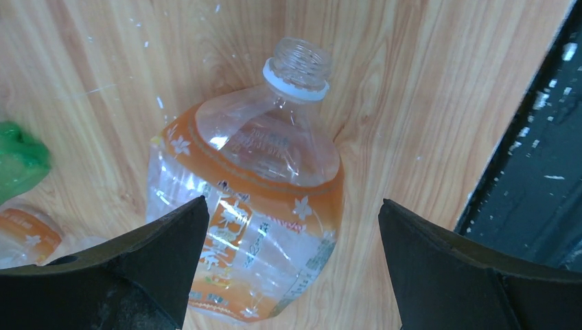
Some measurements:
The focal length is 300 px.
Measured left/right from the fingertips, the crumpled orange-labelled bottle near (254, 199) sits 2 centimeters to the left.
